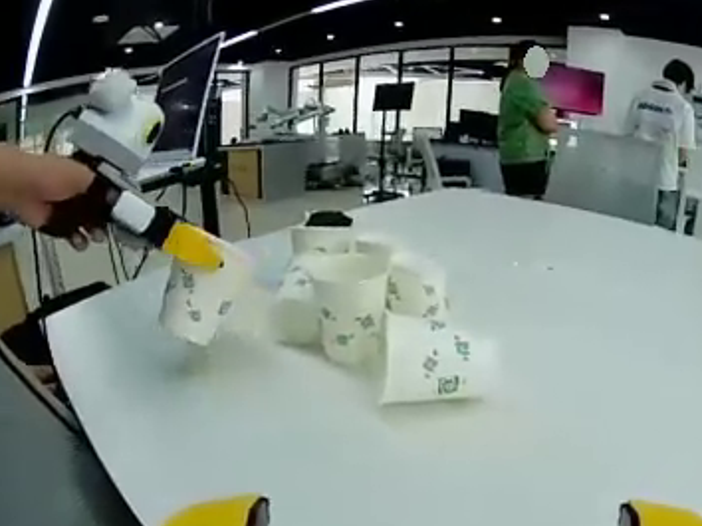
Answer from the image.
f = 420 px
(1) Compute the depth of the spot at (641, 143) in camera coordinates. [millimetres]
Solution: 1289 mm
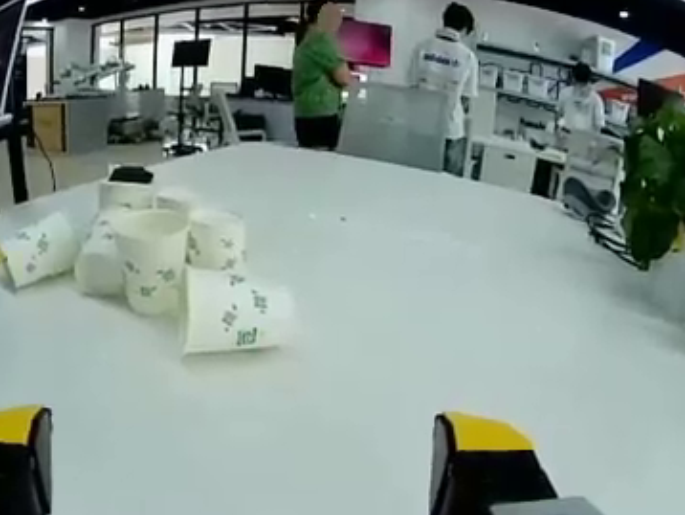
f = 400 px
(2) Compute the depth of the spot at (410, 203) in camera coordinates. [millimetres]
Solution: 817 mm
